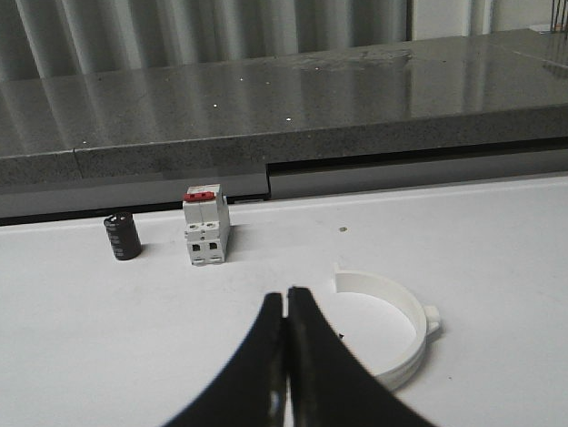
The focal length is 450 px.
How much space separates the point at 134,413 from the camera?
31.6cm

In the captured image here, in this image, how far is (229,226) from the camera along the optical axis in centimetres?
52.0

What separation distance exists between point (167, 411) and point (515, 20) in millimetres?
1069

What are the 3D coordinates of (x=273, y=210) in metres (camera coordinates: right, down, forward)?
(-0.014, -0.003, 0.562)

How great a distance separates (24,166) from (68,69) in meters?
0.596

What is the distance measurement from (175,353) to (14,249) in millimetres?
308

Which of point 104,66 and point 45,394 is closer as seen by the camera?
point 45,394

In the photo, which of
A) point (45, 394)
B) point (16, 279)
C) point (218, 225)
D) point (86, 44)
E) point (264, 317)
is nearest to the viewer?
point (264, 317)

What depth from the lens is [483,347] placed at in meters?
0.338

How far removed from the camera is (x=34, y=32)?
980mm

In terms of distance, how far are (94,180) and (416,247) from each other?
15.82 inches

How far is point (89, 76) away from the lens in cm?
99.6

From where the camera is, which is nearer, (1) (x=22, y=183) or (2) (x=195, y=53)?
(1) (x=22, y=183)

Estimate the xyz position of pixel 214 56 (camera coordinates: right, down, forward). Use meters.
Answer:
(-0.160, -0.363, 1.034)

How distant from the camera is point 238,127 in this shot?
22.05 inches

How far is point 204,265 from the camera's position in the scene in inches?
18.48

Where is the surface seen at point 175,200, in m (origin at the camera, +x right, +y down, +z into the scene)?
(-0.142, -0.017, 0.588)

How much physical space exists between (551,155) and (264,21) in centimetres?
66.5

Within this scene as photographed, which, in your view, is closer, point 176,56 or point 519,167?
point 519,167

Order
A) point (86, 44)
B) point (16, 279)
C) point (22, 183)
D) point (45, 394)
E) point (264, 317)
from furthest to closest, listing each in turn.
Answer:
point (86, 44), point (22, 183), point (16, 279), point (45, 394), point (264, 317)

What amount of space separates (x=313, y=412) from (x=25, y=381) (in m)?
0.368

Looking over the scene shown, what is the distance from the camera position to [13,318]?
43.1 cm

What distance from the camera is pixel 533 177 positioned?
0.571 metres
